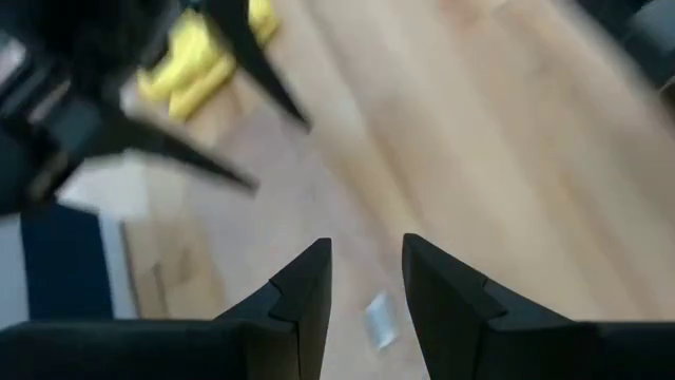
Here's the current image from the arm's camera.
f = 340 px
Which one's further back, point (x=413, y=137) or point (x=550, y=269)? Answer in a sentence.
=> Checking point (x=413, y=137) against point (x=550, y=269), the farther from the camera turns out to be point (x=413, y=137).
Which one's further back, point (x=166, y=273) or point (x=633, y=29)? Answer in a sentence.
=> Checking point (x=166, y=273) against point (x=633, y=29), the farther from the camera turns out to be point (x=166, y=273).
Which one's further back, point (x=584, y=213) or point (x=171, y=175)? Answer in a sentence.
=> Checking point (x=584, y=213) against point (x=171, y=175), the farther from the camera turns out to be point (x=171, y=175).
